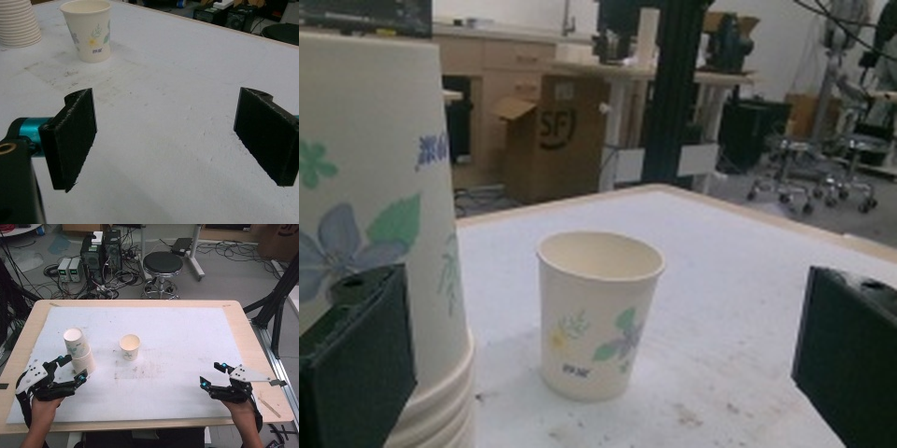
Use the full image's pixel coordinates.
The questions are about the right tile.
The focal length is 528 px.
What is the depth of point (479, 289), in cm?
42.0
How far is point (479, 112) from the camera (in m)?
2.922
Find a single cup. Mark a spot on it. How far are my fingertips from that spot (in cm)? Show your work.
Where the fingertips would meet: pixel (603, 324), depth ≈ 11.4 cm
Single cup: pixel (600, 313), depth ≈ 26.6 cm
Ahead = object depth − fingertip depth = 26.6 − 11.4 = 15.2 cm
Right of the fingertips ≈ 1.2 cm
Down from the fingertips ≈ 0.4 cm
Distance = √(ahead² + right² + down²) = √(15.2² + 1.2² + 0.4²) = 15.3 cm
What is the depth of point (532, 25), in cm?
336.2
